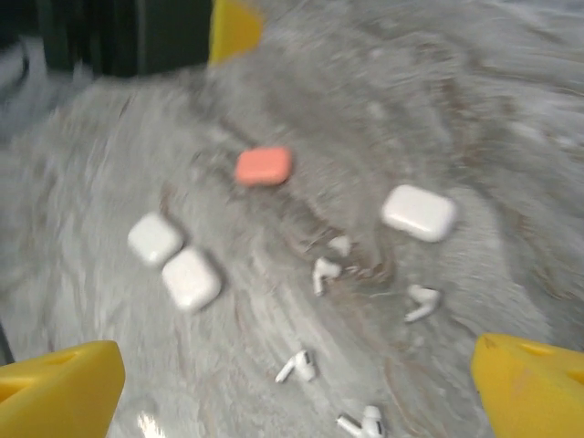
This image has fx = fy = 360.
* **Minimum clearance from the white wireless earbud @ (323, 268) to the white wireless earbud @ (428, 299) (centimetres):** 5.6
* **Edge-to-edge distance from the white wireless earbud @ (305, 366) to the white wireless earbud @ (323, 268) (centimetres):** 5.0
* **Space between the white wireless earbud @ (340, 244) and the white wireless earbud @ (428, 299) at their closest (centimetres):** 6.1
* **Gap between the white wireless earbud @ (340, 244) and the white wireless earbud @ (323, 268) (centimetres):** 1.5
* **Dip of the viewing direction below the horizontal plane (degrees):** 54
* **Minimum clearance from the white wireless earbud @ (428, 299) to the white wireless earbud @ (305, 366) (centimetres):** 7.8
